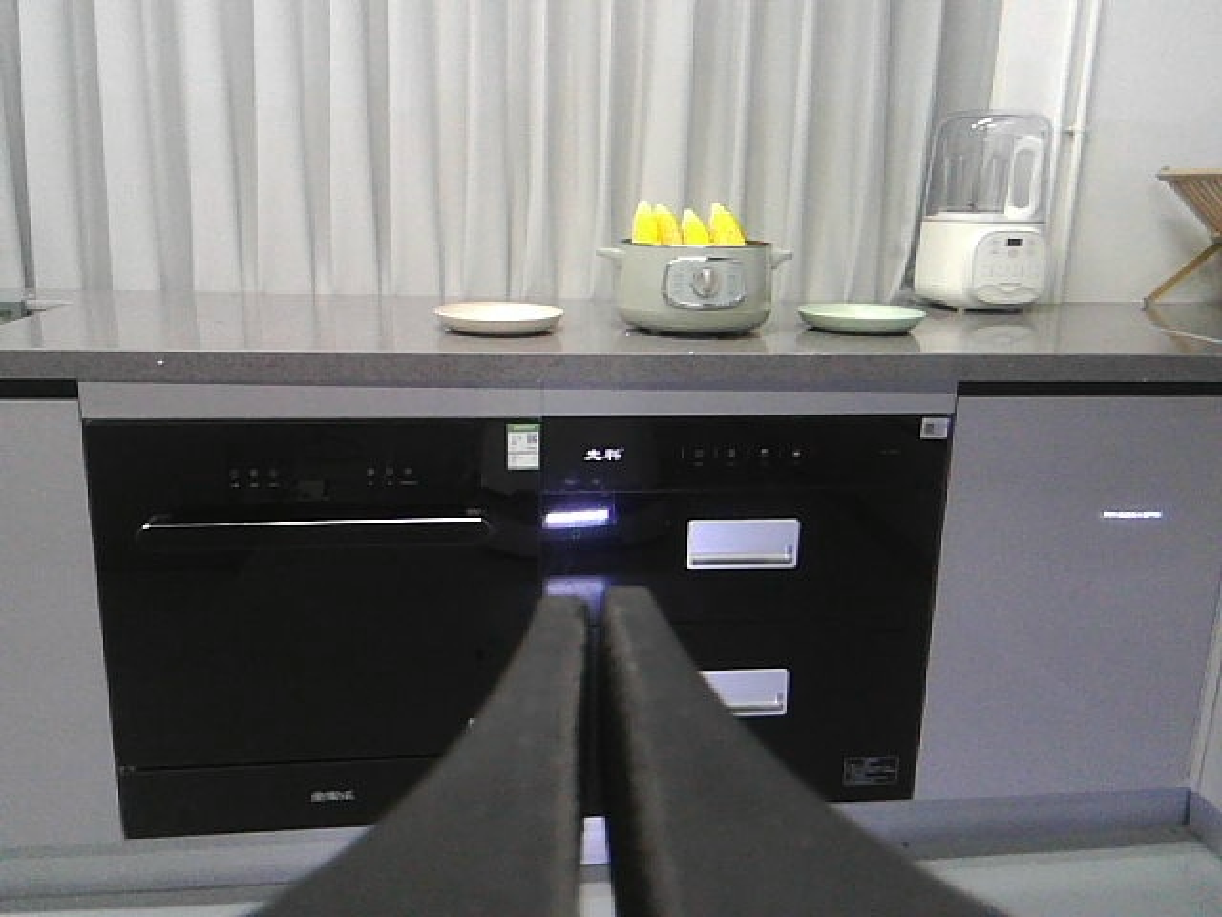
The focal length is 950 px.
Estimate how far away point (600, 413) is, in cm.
128.0
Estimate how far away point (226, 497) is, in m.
1.249
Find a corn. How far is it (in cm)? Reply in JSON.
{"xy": [688, 228], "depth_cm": 152.6}
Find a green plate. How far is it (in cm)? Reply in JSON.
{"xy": [860, 318], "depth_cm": 158.2}
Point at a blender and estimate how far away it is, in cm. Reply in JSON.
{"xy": [978, 213], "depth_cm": 178.9}
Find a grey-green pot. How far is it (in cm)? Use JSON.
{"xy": [697, 287], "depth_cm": 134.4}
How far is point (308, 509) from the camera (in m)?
1.267
